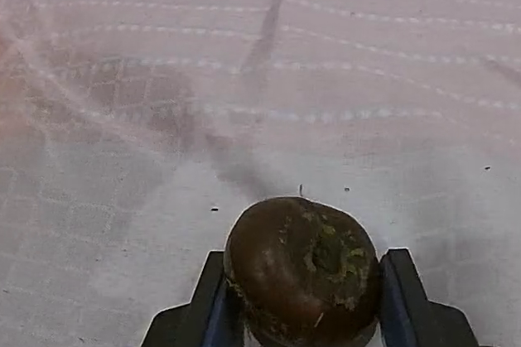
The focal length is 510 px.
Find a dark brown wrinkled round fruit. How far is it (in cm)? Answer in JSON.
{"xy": [303, 288], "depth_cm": 9.6}
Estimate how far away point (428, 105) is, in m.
0.157
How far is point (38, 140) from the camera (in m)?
0.155
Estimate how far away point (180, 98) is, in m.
0.161
